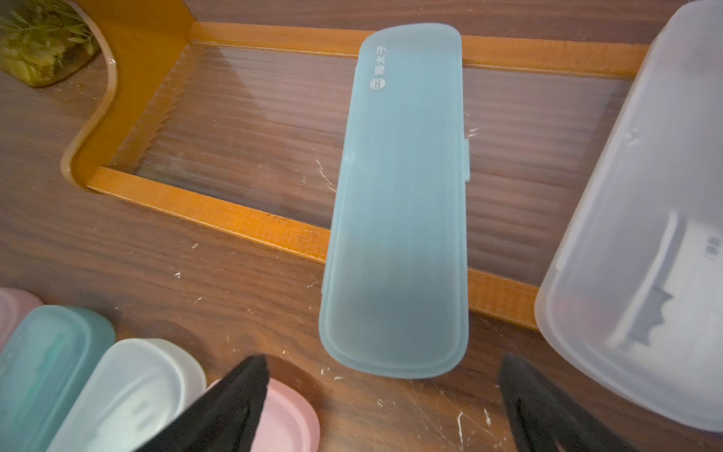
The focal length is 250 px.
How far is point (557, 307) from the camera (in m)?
0.119
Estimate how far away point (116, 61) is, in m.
0.223
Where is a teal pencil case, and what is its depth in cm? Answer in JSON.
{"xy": [395, 317], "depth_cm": 12.6}
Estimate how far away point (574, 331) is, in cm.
11.4
